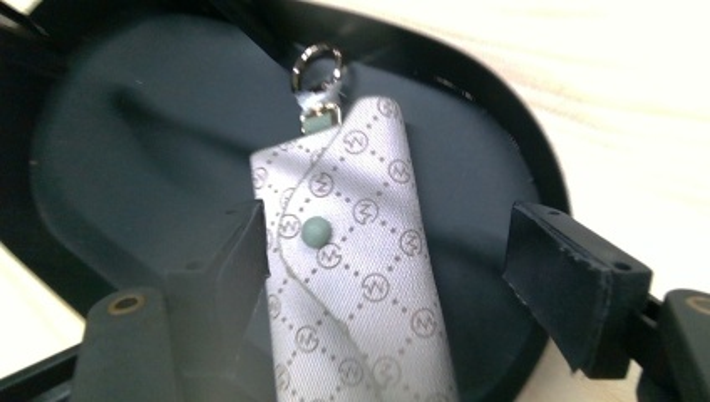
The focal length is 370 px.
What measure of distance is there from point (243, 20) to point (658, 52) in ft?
0.52

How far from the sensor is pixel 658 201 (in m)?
0.12

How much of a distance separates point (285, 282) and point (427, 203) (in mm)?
60

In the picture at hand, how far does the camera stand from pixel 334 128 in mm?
143

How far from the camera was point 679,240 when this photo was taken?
117 millimetres

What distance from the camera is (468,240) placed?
0.434 ft

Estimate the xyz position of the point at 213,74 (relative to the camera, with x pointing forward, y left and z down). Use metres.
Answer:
(0.186, 0.072, -0.065)

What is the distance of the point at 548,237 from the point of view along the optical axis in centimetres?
7.9

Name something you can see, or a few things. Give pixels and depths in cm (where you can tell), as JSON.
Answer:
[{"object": "pouch", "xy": [360, 277], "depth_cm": 10.9}, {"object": "snap button", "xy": [315, 231], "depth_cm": 11.3}, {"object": "metal ring", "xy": [320, 69]}]

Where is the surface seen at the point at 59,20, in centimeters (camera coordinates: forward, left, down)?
(20.5, 16.7, -10.2)

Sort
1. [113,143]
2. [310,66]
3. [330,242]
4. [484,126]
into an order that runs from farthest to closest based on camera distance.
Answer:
[113,143] → [310,66] → [484,126] → [330,242]

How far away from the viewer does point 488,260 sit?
12.9 centimetres

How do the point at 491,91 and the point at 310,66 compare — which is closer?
the point at 491,91

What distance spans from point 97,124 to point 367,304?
195mm

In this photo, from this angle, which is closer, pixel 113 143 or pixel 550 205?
pixel 550 205

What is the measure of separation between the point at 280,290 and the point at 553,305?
7.7 cm

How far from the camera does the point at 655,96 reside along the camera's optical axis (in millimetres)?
126

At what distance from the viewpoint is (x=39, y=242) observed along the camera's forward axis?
0.19 metres
